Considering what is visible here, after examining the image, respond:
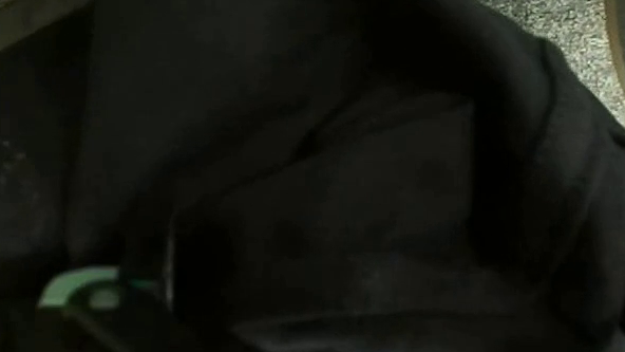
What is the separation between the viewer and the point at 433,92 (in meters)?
0.15

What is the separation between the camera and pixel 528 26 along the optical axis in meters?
1.11

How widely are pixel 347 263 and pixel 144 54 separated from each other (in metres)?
0.06

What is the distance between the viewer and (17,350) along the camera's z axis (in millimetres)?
108

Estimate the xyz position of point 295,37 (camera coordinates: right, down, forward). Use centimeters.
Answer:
(-0.3, -2.7, 14.9)

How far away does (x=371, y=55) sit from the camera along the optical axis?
0.495ft

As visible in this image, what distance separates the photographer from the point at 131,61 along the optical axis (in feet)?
0.49

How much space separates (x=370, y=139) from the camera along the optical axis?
0.15m

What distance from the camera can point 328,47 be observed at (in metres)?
0.15

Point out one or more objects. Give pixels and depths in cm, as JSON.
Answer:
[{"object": "black shirt", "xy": [290, 88], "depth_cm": 15.0}]

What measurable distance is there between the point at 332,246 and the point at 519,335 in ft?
0.12

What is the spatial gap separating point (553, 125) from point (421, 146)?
2.3cm

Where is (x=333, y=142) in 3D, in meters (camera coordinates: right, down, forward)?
(0.004, -0.007, 0.149)

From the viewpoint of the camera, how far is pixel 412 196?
14.8 centimetres
